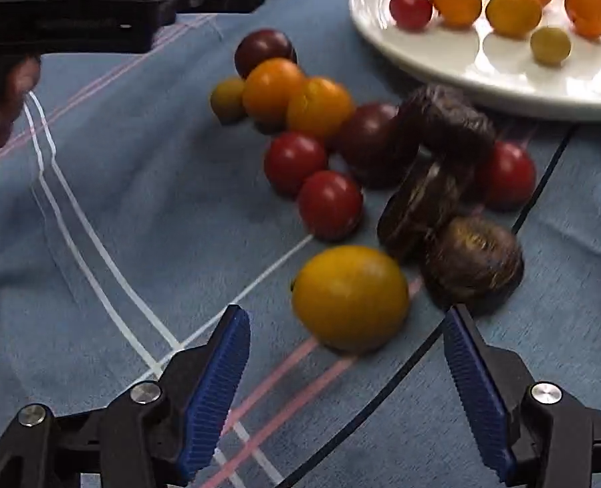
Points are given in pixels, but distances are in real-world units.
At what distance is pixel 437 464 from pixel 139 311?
139 millimetres

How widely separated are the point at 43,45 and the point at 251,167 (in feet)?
0.431

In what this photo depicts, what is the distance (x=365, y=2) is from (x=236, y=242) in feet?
0.649

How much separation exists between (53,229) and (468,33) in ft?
1.001

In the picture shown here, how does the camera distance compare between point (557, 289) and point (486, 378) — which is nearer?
point (486, 378)

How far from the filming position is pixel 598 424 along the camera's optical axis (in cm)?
6.4

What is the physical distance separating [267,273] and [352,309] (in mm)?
55

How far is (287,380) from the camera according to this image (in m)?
0.150

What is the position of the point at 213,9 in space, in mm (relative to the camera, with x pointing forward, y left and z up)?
(142, 37, 91)

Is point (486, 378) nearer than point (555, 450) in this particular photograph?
No

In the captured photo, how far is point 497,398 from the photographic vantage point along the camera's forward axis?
75mm

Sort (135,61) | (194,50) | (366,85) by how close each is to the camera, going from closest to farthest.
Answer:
(366,85), (194,50), (135,61)

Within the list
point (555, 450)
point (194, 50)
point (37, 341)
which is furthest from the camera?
point (194, 50)

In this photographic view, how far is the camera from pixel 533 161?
16.3 centimetres

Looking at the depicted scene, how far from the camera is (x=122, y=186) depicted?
9.05 inches

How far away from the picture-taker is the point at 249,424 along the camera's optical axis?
143 mm

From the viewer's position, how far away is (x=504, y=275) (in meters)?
0.137

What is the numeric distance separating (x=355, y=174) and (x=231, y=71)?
152mm

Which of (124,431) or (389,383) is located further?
(389,383)

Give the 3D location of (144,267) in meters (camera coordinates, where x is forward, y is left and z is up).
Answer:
(0.193, 0.077, -0.013)

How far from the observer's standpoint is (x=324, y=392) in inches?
5.71

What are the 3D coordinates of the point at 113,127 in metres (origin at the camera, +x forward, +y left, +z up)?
(0.269, 0.137, 0.081)

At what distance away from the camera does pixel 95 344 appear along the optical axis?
0.169 m
